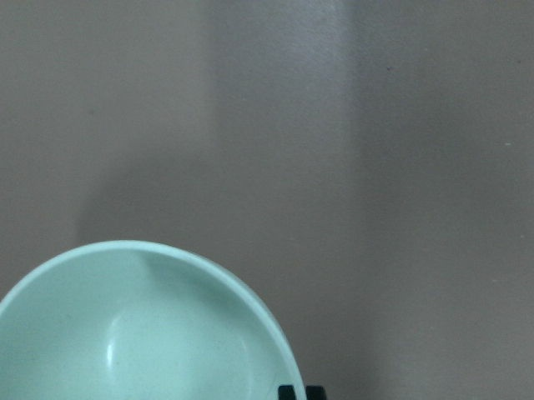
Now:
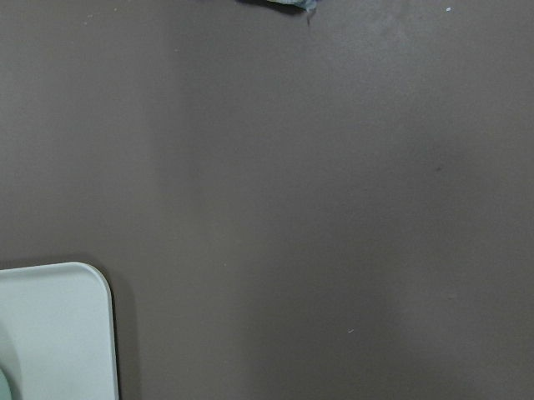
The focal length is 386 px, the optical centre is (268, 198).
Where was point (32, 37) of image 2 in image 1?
out of view
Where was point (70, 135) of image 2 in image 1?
out of view
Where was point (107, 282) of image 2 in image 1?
out of view
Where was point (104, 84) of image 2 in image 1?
out of view
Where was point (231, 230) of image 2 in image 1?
out of view
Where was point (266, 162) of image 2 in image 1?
out of view
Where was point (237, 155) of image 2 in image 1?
out of view
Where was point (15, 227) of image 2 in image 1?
out of view
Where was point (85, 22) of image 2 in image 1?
out of view
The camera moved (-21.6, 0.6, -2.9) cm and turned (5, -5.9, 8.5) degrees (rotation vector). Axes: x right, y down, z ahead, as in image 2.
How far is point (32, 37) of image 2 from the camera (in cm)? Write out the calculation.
In image 1: out of view, so can't triangulate
Depth by eye ≈ 38.5 cm
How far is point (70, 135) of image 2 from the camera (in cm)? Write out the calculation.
In image 1: out of view, so can't triangulate
Depth by eye ≈ 36.6 cm
